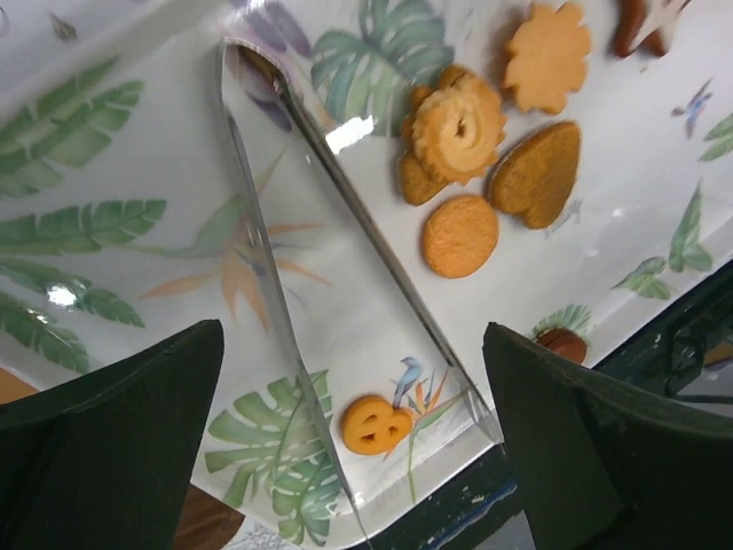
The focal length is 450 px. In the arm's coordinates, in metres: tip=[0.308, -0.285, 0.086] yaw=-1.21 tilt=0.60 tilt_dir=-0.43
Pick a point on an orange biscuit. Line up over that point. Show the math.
Orange biscuit: pixel (462, 229)
Where the gripper would land: (297, 266)
Offset right in the picture ~ 0.079 m
Offset up in the picture ~ 0.009 m
Picture right, in the arm's axes = (cos(yaw), sin(yaw)) = (cos(-1.21), sin(-1.21)) = (0.353, -0.936)
Picture up, in the arm's axes = (-sin(yaw), cos(yaw)) = (0.936, 0.353)
Move = offset right * picture right + offset up * picture up = 0.079 * (0.353, -0.936) + 0.009 * (0.936, 0.353) = (0.036, -0.071) m
Goal = tip + move = (0.308, -0.285) + (0.036, -0.071) = (0.344, -0.356) m
Length of the move = sqrt(0.036**2 + (-0.071)**2) = 0.080 m
Lined up to begin with (within 0.02 m)? 0.080 >= 0.02, so no
